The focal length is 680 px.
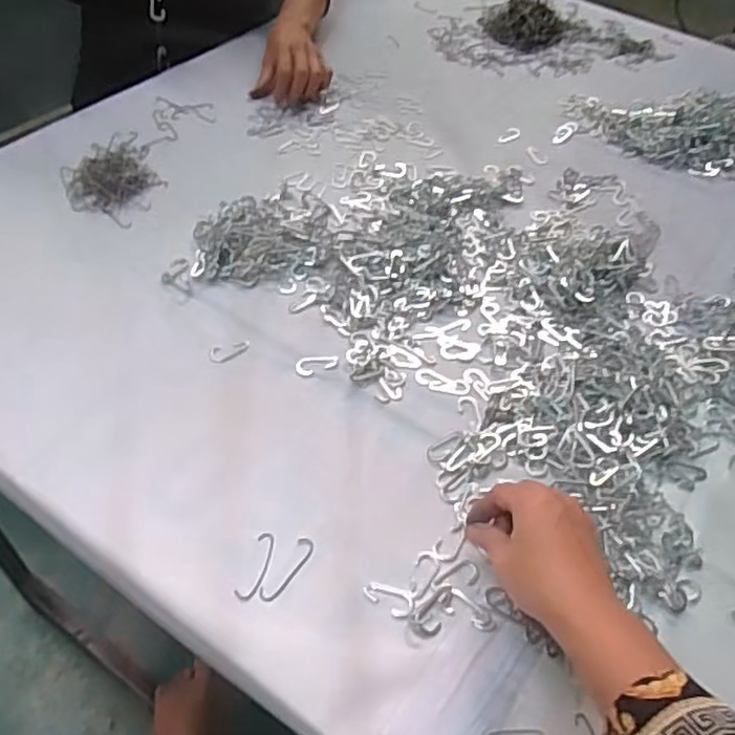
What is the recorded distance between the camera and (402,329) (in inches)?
25.54

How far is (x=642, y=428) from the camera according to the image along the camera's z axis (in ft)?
1.873

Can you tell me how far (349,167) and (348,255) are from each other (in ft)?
0.597

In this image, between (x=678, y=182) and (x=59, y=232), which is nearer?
(x=59, y=232)

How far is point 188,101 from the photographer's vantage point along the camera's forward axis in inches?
36.25

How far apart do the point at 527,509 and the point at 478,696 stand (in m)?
0.126

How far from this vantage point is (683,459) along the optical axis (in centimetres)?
56.8

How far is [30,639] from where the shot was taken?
47.95 inches

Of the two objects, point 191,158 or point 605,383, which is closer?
point 605,383

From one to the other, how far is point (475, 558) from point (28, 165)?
67.3cm

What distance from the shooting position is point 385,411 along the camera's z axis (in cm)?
57.8

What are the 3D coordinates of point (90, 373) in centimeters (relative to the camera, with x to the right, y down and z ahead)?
(-24.6, 0.6, 60.2)

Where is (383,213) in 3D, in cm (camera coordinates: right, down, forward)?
(1.8, -17.2, 76.4)

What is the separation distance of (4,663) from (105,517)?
0.919 metres

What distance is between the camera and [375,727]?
0.414 m

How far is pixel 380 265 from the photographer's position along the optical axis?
27.10 inches

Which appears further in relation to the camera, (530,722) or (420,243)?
(420,243)

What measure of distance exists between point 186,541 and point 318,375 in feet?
0.607

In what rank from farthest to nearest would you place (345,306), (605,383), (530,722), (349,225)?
(349,225) > (345,306) > (605,383) > (530,722)

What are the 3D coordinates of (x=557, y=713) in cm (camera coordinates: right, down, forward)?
(12.1, 22.0, 42.7)

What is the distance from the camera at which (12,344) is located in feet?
2.035

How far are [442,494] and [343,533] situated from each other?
85 mm

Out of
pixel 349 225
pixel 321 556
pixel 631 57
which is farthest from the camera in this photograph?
pixel 631 57
